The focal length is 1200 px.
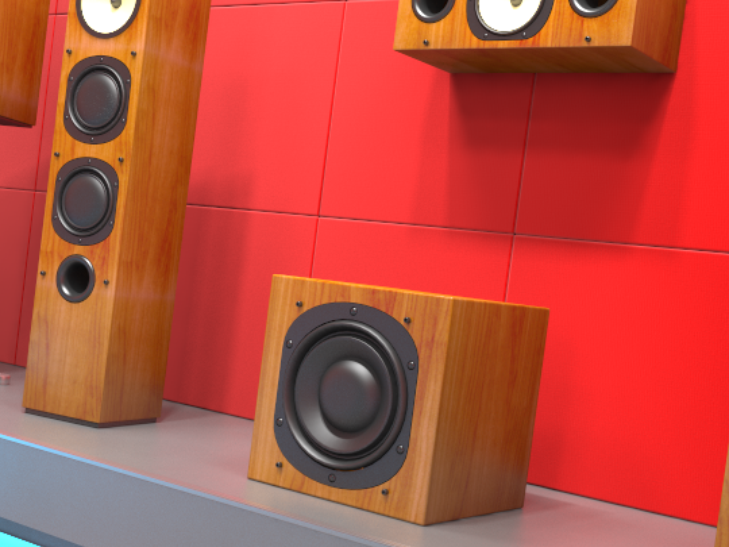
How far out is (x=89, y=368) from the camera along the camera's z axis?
2.41 meters

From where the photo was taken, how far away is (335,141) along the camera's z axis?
9.09ft

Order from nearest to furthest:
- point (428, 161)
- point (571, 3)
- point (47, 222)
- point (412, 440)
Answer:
1. point (412, 440)
2. point (571, 3)
3. point (47, 222)
4. point (428, 161)

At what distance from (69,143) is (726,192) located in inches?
50.9

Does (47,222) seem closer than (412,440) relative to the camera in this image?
No

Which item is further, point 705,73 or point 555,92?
point 555,92

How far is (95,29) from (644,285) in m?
1.21

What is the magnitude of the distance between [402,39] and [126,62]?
559mm

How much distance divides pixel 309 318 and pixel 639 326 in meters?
0.70

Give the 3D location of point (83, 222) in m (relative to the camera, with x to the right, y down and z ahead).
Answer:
(-0.58, -0.11, 2.43)

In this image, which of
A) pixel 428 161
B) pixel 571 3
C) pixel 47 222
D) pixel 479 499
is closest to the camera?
pixel 479 499

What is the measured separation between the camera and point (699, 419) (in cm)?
227

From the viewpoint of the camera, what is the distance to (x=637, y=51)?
2.19m

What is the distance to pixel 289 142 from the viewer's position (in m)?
2.84

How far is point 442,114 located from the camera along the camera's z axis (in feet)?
8.60

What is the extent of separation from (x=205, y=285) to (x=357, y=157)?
1.73ft

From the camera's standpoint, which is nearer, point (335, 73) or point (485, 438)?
point (485, 438)

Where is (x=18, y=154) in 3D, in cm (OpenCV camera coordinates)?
(-100, -34, 339)

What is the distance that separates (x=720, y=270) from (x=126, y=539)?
3.87 ft

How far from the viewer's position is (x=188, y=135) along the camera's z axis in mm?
2578

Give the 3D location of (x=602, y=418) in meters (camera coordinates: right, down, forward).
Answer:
(0.46, 0.28, 2.37)

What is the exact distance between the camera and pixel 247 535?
6.02 ft

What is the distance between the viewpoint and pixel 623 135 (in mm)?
2393
